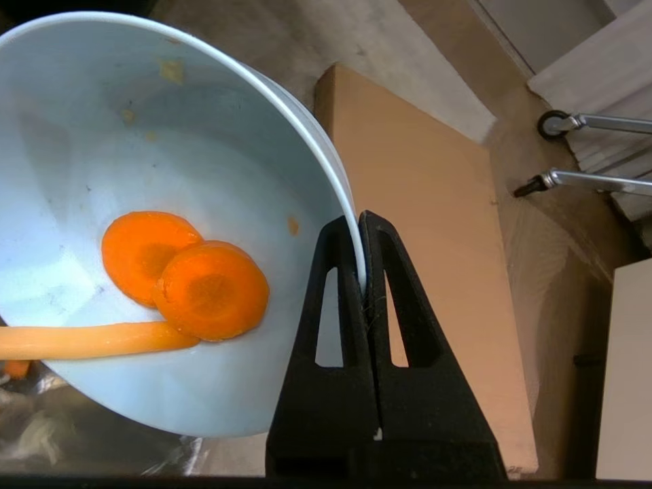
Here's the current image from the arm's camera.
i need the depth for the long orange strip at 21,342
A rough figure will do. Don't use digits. one hundred thirty-six millimetres
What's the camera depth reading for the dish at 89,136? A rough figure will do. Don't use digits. one hundred forty-five millimetres
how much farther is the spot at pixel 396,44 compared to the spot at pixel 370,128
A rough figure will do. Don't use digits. two hundred eighty-two millimetres
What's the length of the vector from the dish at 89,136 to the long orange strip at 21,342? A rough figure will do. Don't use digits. seventy-one millimetres
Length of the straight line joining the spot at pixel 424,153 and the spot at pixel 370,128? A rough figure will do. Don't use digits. one hundred thirty-nine millimetres
